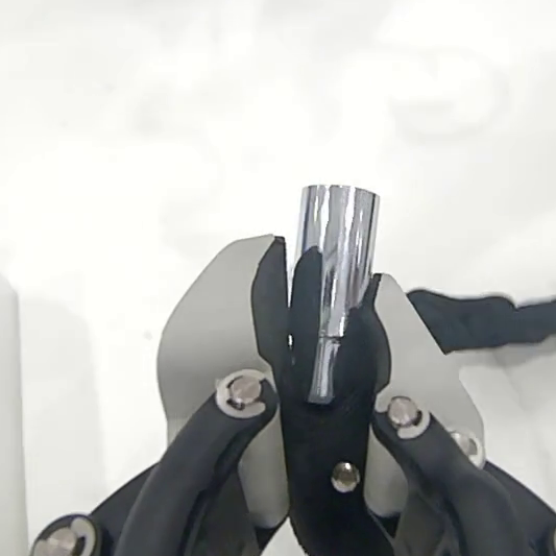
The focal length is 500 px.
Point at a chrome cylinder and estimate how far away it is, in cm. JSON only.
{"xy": [338, 216], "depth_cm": 12.7}
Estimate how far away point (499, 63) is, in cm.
29.1
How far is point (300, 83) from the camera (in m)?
0.295
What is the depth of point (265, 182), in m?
0.264
